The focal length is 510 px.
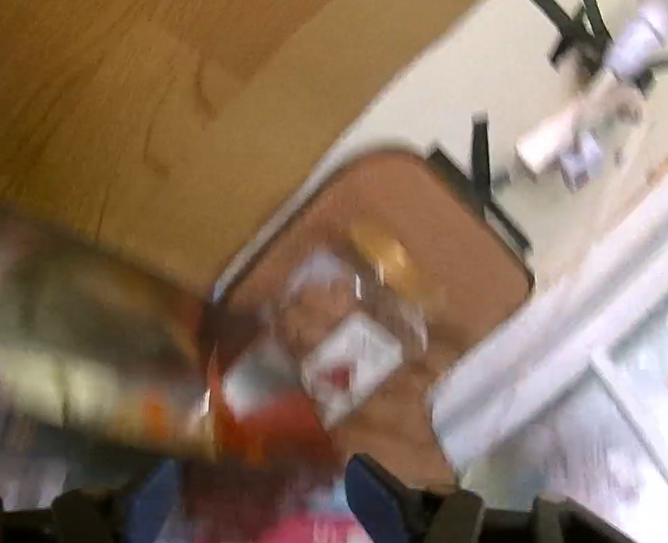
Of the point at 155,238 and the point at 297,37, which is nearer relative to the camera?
the point at 297,37

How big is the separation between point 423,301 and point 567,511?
27.5cm

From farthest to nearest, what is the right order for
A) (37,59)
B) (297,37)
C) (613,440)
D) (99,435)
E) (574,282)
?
(574,282)
(613,440)
(297,37)
(37,59)
(99,435)

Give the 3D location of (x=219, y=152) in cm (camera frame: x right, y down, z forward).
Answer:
(-7.5, -8.2, 33.2)

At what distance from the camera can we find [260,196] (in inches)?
14.54

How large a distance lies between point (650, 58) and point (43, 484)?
0.452 meters

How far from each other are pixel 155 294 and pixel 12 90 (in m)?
0.154

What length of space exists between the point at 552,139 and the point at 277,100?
241 mm

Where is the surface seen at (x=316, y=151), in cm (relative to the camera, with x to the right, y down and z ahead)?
(-1.2, -8.8, 36.2)

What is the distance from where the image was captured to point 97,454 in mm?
151

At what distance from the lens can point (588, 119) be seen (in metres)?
0.386

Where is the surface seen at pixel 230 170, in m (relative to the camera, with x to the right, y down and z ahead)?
(-0.071, -0.072, 0.345)

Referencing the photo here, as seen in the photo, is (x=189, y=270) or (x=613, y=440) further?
(x=613, y=440)

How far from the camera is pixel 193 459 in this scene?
0.173 meters

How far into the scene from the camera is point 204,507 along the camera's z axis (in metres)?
0.197

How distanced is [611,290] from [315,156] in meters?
0.432

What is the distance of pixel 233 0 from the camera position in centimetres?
26.6

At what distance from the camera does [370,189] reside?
389 mm

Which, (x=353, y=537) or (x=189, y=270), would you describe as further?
(x=189, y=270)

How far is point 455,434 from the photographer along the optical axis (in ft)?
2.055

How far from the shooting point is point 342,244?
36.3cm

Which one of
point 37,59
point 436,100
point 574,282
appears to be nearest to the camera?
point 37,59

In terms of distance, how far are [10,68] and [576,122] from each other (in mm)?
401
